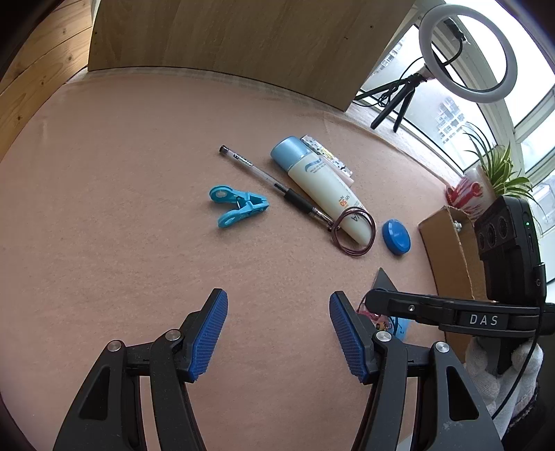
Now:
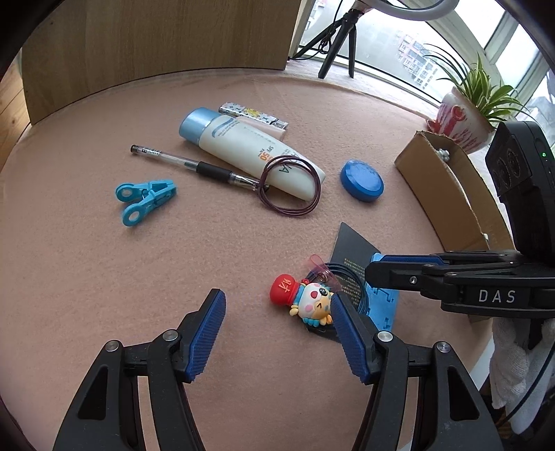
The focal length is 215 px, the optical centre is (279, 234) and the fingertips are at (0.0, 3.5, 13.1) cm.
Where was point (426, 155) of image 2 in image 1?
[446, 226]
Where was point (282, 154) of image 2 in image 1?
[355, 205]
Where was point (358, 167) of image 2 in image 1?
[396, 225]
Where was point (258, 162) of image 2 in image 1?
[337, 205]
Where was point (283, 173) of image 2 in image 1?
[353, 221]
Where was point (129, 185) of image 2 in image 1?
[228, 188]
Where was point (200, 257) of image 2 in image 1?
[283, 273]
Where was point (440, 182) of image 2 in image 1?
[450, 249]
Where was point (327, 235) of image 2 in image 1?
[369, 275]
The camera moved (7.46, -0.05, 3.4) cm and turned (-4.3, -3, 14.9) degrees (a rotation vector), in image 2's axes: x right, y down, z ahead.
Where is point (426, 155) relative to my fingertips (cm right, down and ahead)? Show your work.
In image 1: (446, 226)
Lens distortion: too large to triangulate
Estimated depth ≈ 20.2 cm
Right of the camera ≈ 17.8 cm
Down from the camera ≈ -9.6 cm
Offset = (right, down, depth) − fingertips = (17.8, -9.6, 20.2) − (0.0, 3.5, 13.1) = (17.8, -13.1, 7.1) cm
Between the fingers? no
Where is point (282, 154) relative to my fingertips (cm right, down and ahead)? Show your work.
In image 1: (355, 205)
Lens distortion: small
Corrected for the turn = (355, 205) rotated by (4.3, 3, -14.9) degrees = (357, 167)
Disparity in x = 357 − 282 = 75 px
Pixels from centre = 357 − 279 = 78 px
Depth = (focal length × move right − pixels from centre × move ahead) / disparity = (215 × 7.46 − 78 × 3.4) / 75 = (1603.9 − 265.2) / 75 = 1338.7 / 75 = 17.8 cm
Right of the camera ≈ 0.3 cm
Down from the camera ≈ -7.0 cm
Offset = (right, down, depth) − fingertips = (0.3, -7.0, 17.8) − (0.0, 3.5, 13.1) = (0.3, -10.5, 4.7) cm
Between the fingers? no
